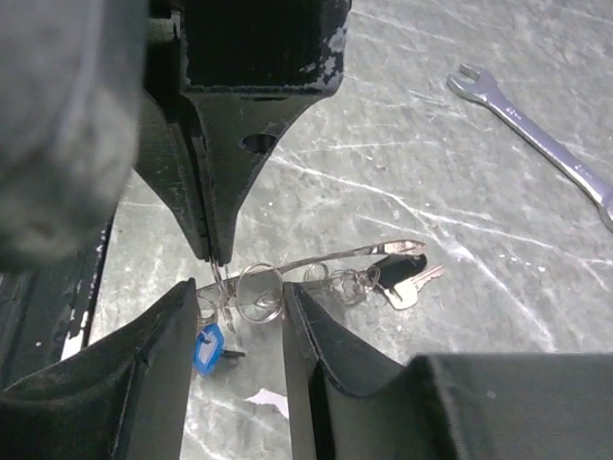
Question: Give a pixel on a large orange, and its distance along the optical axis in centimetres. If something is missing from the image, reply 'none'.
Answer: none

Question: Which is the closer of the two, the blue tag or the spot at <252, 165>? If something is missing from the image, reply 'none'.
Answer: The spot at <252, 165>

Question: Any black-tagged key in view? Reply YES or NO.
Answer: YES

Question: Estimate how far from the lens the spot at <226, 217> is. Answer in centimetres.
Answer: 14.3cm

